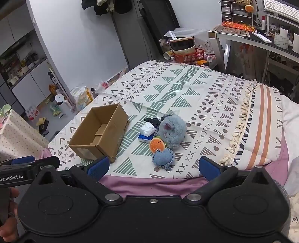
The orange burger toy at (157, 145) is how far from the camera (cm)?
40.6 centimeters

Tell me how far into the scene the denim cushion at (163, 158) sits, measured from the camera. Report lengths in cm.
37.7 centimeters

Distance of the white wad at (148, 129) from the lens (cm)?
43.4 centimeters

which is nearer, the patterned cover at (187, 88) or the blue tissue pack at (143, 139)
the blue tissue pack

Depth of pixel (209, 76) from the viewer (cm)?
62.9 centimeters

quick q: the grey-blue plush at (172, 132) under 64 centimeters from the cam?
yes

Judging from the image, how far is the orange burger toy at (157, 145) from the patterned cover at (187, 88) (cm)?
33.3 centimeters

Which of these is closer to the viewer: pixel (51, 121) or pixel (181, 133)?
pixel (181, 133)

